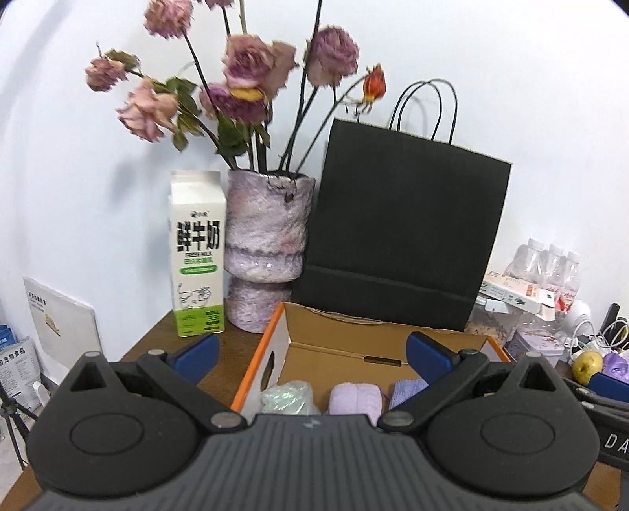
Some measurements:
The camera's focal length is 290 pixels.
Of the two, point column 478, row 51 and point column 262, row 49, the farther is point column 478, row 51.
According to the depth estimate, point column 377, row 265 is 389 mm from the camera.
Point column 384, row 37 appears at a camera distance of 375 mm.
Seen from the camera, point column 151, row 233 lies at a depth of 534 mm.
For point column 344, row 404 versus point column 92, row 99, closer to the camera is point column 344, row 404.
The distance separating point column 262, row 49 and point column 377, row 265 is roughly 298 mm.
